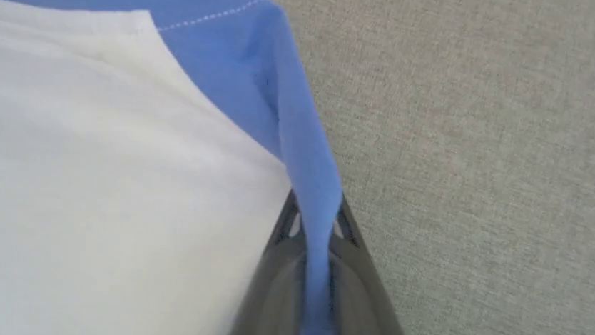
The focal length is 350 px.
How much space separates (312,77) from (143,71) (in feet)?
0.24

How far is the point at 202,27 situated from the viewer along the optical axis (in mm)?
154

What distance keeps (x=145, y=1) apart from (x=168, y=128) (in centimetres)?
6.2

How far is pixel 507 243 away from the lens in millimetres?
146

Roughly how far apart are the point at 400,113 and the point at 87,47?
0.467 ft

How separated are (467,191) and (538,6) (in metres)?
0.10

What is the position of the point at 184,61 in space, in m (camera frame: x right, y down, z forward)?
(-0.049, -0.046, 0.153)

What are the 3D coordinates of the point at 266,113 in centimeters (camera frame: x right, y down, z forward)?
(-1.2, -2.2, 14.4)

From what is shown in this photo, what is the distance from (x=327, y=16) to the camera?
0.16 m

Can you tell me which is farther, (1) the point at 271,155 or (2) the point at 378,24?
(2) the point at 378,24

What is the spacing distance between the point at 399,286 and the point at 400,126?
0.221ft

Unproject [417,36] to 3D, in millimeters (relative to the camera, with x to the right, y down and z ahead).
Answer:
(57, -61, 162)

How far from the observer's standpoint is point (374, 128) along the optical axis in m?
0.15

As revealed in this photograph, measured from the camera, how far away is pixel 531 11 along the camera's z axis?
16.5 centimetres

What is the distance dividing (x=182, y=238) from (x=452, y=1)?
16.4cm

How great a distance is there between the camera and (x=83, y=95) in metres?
0.15

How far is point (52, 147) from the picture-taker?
14.9 cm

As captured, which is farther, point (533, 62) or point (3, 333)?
point (533, 62)

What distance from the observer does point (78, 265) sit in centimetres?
13.9

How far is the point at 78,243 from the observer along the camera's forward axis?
14.0 cm
